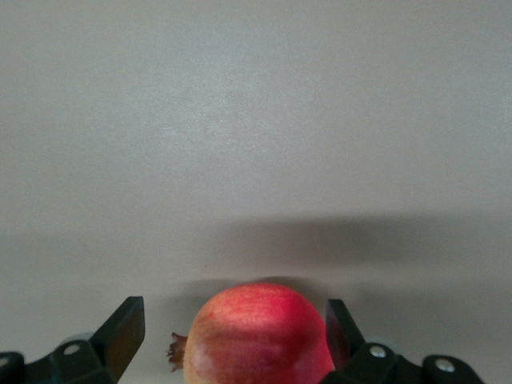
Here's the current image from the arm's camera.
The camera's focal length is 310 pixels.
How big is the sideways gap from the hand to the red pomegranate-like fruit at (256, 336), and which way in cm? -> right: 1.0
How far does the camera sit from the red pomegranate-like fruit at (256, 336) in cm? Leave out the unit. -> 15.4
